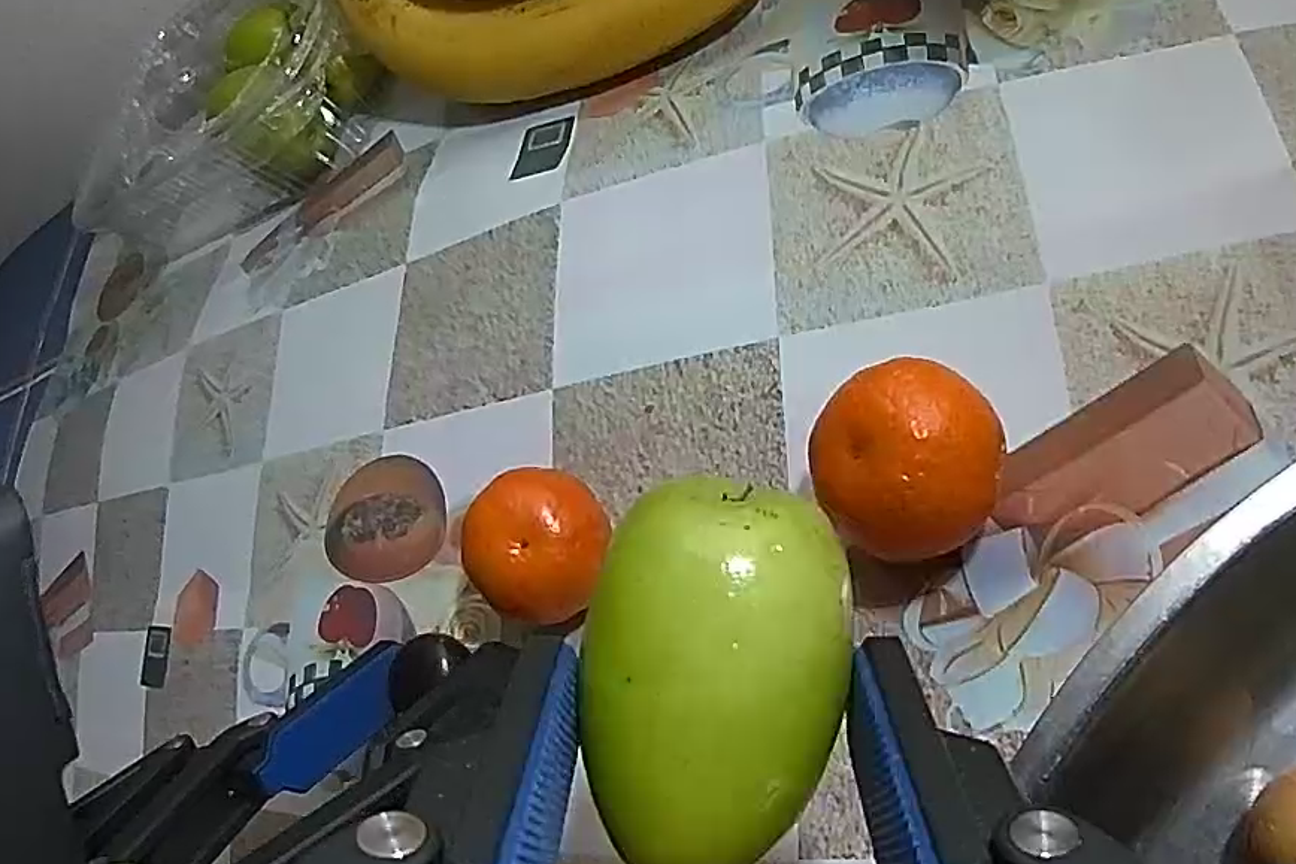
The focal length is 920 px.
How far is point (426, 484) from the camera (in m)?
0.267
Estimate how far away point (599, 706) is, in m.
0.112
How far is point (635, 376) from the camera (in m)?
0.242
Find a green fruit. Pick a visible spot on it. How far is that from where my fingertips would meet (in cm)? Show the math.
Where the fingertips would meet: at (710, 682), depth ≈ 12.9 cm
Green fruit: at (720, 605), depth ≈ 10.8 cm
Forward = object depth - fingertip depth = 10.8 - 12.9 = -2.1 cm
Right of the fingertips ≈ 0.1 cm
Down from the fingertips ≈ -1.6 cm
Total distance = √(forward² + right² + down²) = √((-2.1)² + 0.1² + (-1.6)²) = 2.6 cm
